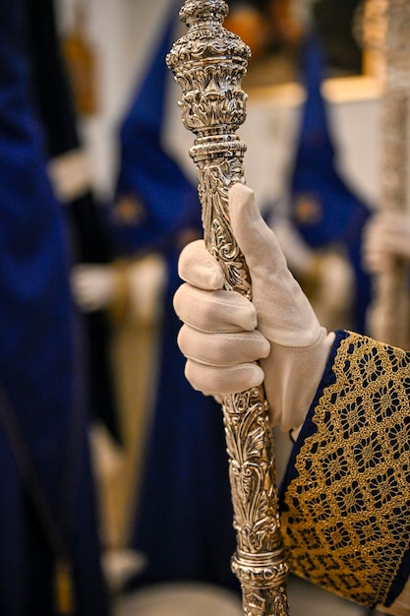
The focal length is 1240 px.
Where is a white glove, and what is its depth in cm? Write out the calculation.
Position in the image: (239, 318)
Edges: (229, 192), (286, 428)
Span in the image = √((286 - 229)² + (428 - 192)²) = 243 px
Real span ≈ 15.0 cm
Distance from the camera = focal length × real span / span in the image = 1240 × 15.0 / 243 = 76.5 cm
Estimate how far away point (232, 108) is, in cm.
74.6
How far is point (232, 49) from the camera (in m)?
0.740
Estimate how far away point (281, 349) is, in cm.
78.0
